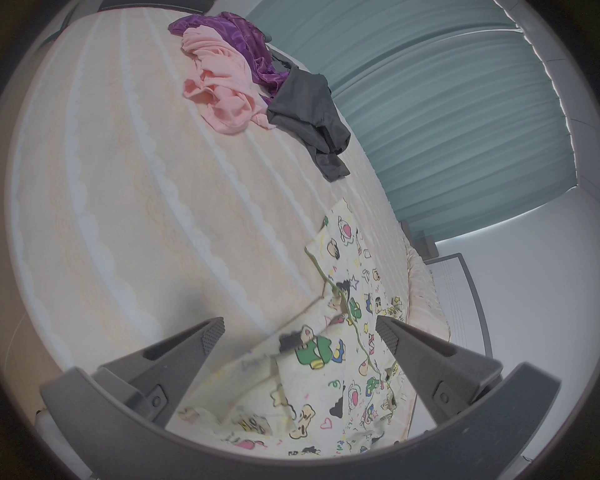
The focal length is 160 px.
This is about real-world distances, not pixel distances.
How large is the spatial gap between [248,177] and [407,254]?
3.661ft

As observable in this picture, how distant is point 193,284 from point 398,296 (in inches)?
28.26

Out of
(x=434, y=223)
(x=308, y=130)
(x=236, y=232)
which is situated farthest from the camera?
(x=434, y=223)

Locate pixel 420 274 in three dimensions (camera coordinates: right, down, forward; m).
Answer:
(0.745, 0.210, 0.837)

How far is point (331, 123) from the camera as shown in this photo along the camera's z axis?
35.2 centimetres

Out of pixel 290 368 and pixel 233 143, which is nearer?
pixel 290 368

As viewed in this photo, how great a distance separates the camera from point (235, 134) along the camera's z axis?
19.9cm

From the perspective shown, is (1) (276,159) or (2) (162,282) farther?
(1) (276,159)

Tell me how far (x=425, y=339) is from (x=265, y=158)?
10.53 inches

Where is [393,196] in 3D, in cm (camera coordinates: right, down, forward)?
(91.7, -42.2, 139.9)

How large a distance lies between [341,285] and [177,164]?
275 millimetres

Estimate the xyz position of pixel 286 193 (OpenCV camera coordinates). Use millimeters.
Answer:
(-19, -70, 241)

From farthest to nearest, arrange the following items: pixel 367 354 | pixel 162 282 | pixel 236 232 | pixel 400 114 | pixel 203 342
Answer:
pixel 400 114 → pixel 367 354 → pixel 236 232 → pixel 162 282 → pixel 203 342

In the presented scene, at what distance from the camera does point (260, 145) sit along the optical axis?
233mm

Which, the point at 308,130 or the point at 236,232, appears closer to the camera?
the point at 236,232

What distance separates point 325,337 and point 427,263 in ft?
5.02

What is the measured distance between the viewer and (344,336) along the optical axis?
0.764 ft

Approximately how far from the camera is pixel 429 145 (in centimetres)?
99.7

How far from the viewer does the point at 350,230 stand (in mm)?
341

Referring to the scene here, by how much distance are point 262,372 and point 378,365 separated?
1.086 feet

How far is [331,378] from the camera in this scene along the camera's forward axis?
18.7 centimetres

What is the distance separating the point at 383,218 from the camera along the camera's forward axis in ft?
2.44

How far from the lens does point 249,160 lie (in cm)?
20.5
